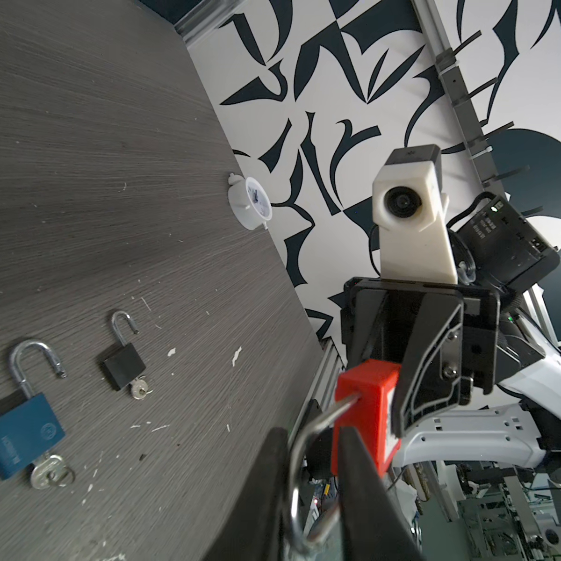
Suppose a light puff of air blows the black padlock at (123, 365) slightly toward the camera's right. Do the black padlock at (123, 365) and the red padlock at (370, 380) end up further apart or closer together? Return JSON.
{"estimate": "closer together"}

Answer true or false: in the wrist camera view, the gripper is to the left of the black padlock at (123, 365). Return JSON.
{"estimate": "false"}

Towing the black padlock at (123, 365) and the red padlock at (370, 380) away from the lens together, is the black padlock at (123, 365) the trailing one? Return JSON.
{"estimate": "no"}

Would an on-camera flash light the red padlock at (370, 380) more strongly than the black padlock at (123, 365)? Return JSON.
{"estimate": "yes"}

